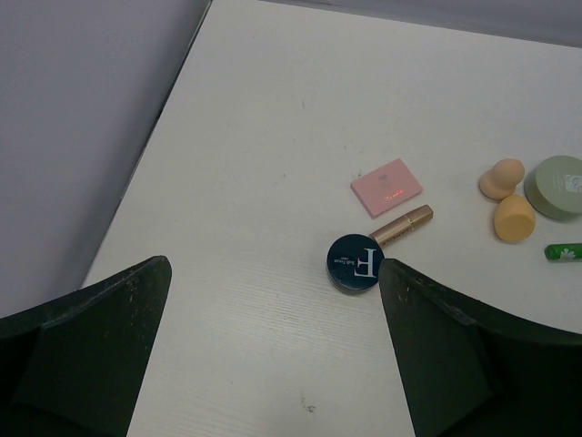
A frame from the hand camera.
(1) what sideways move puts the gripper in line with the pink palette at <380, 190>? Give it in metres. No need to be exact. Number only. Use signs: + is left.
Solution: -0.12
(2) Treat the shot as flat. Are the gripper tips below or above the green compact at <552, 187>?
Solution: below
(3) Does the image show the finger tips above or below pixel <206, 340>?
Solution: above
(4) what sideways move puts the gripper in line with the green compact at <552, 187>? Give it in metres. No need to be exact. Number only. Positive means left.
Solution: -0.31
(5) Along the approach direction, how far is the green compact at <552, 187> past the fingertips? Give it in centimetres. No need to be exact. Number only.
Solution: 21
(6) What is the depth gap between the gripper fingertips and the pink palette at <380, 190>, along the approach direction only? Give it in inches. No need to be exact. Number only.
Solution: 9
